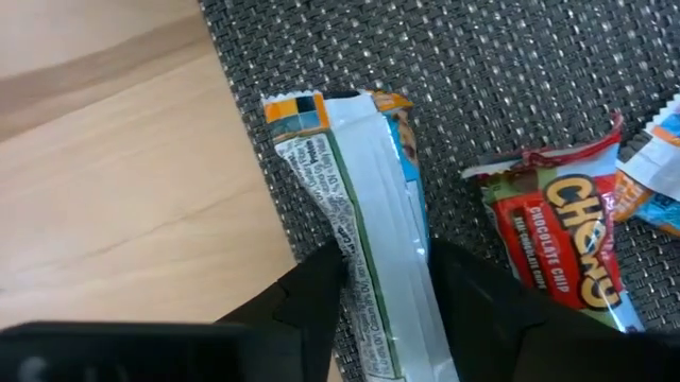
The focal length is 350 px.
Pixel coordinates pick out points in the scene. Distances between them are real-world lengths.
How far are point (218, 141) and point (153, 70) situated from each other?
0.099 ft

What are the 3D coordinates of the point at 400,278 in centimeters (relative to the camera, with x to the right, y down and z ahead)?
(1.5, 2.2, 8.9)

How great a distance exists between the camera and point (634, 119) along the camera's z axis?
107 mm

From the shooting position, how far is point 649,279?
0.360 feet

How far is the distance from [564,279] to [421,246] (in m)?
0.040

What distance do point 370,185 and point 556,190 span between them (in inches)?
2.00

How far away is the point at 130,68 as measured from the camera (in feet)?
0.350

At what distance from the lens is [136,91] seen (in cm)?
10.7

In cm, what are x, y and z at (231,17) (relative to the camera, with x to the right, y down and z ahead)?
(-3.5, -5.5, 10.6)

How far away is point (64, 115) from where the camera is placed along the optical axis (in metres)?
0.107

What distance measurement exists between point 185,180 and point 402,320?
0.252ft

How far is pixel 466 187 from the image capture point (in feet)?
0.356

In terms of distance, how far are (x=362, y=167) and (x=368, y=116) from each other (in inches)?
0.54

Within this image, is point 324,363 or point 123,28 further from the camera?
point 123,28

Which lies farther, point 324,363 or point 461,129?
point 461,129

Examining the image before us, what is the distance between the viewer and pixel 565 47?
4.22 inches

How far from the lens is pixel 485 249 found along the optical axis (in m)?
0.110

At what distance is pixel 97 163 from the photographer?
107 mm

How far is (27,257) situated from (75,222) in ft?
0.062

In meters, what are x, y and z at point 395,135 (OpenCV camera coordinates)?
(0.014, -0.016, 0.091)
